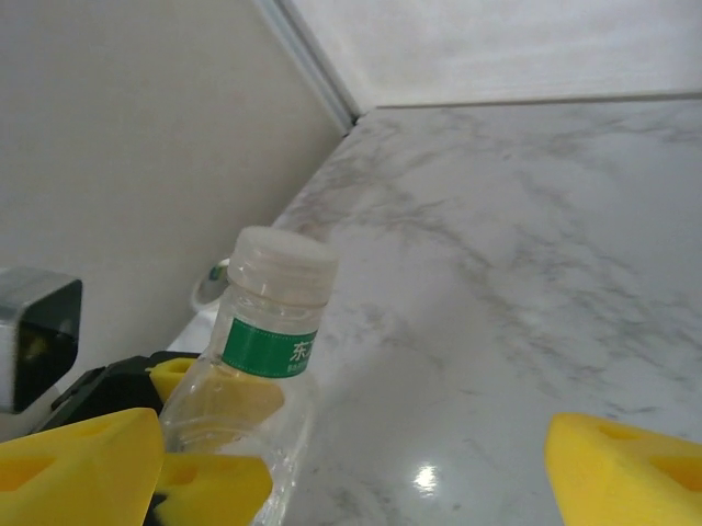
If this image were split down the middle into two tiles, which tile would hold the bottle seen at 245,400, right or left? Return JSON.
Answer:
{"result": "left"}
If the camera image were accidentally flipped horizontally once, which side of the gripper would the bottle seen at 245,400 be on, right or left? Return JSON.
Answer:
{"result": "right"}
